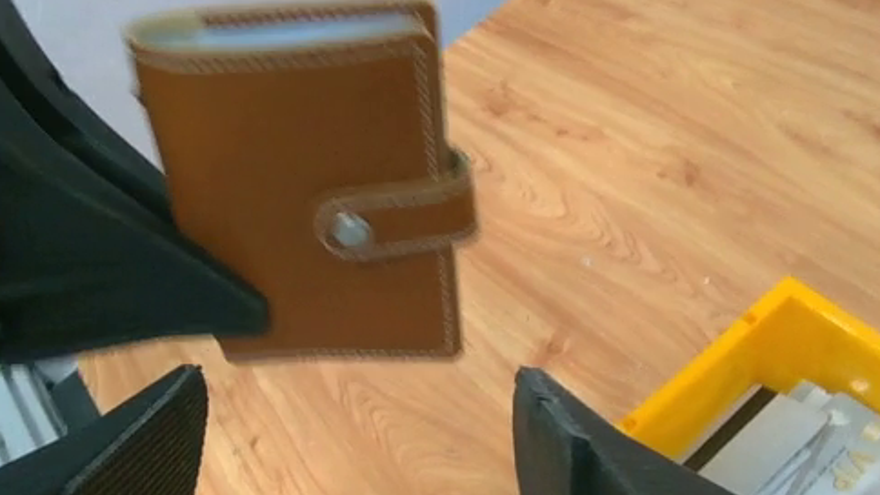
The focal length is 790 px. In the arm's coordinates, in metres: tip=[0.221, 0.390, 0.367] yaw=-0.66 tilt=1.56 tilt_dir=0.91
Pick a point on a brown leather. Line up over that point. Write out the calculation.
Brown leather: at (320, 181)
Spot straight below the gripper: below the picture
Offset right in the picture ≈ -0.014 m
Offset up in the picture ≈ 0.067 m
Picture right, in the arm's axes = (cos(yaw), sin(yaw)) = (cos(-0.66), sin(-0.66)) = (0.790, -0.613)
Picture up, in the arm's axes = (-sin(yaw), cos(yaw)) = (0.613, 0.790)
Move = offset right × picture right + offset up × picture up = -0.014 × (0.790, -0.613) + 0.067 × (0.613, 0.790) = (0.030, 0.062) m
Goal = tip + move = (0.221, 0.390) + (0.030, 0.062) = (0.251, 0.452) m
Length of the move = √(0.030² + 0.062²) = 0.069 m
Lined up before the move (within 0.02 m)? 0.069 ≥ 0.02, so no
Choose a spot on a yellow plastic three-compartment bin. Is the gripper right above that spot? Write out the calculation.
Yellow plastic three-compartment bin: at (797, 341)
Spot straight below the gripper: below the picture
Offset right in the picture ≈ 0.151 m
Offset up in the picture ≈ 0.176 m
Picture right, in the arm's axes = (cos(yaw), sin(yaw)) = (cos(-0.66), sin(-0.66)) = (0.790, -0.613)
Picture up, in the arm's axes = (-sin(yaw), cos(yaw)) = (0.613, 0.790)
Move = offset right × picture right + offset up × picture up = 0.151 × (0.790, -0.613) + 0.176 × (0.613, 0.790) = (0.227, 0.046) m
Goal = tip + move = (0.221, 0.390) + (0.227, 0.046) = (0.448, 0.436) m
Length of the move = √(0.227² + 0.046²) = 0.232 m
Lined up (within 0.02 m)? 0.232 ≥ 0.02, so no
